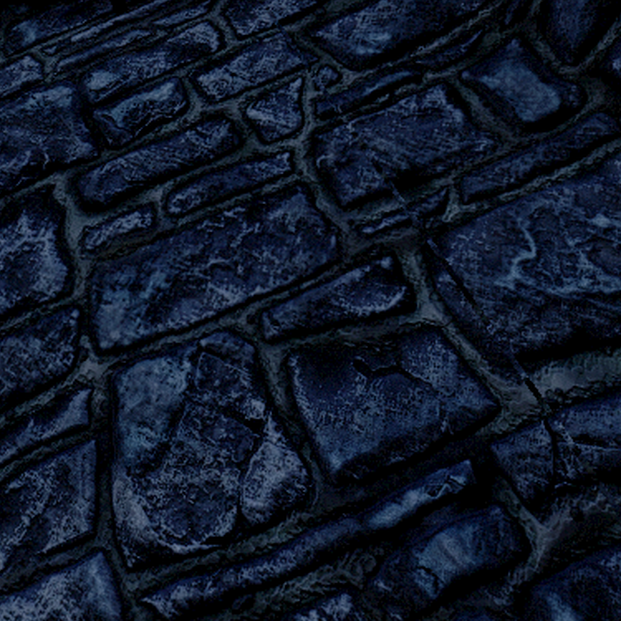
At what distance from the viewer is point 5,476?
2225mm

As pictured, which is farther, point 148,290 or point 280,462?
point 148,290

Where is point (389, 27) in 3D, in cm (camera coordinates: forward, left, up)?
(303, -48, 171)

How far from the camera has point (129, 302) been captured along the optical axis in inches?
97.7

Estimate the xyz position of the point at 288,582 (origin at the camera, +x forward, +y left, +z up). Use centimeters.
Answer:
(202, 9, -92)

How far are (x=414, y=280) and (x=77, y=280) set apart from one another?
163cm

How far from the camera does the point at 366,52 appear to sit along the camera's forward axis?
2.97 metres

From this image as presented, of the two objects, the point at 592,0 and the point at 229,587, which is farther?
the point at 592,0

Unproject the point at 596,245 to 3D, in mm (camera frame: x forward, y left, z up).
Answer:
(2391, -1204, 299)

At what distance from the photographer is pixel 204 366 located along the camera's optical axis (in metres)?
2.33

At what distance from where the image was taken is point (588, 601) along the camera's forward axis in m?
1.94

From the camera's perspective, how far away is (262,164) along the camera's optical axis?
2.73 meters

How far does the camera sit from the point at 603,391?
2.17 meters

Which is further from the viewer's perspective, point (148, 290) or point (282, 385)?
point (148, 290)

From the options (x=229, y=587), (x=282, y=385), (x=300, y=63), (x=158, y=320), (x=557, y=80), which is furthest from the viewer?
(x=300, y=63)

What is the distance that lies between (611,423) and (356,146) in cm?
161

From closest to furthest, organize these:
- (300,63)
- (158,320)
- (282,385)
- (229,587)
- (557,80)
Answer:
1. (229,587)
2. (282,385)
3. (158,320)
4. (557,80)
5. (300,63)

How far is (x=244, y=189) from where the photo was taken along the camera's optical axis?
2.67m

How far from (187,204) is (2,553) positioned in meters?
1.69

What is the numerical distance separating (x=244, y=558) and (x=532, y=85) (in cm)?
255

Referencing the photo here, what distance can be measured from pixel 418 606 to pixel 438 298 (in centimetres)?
111

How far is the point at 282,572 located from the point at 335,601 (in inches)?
7.7

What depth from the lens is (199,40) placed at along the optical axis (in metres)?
3.16
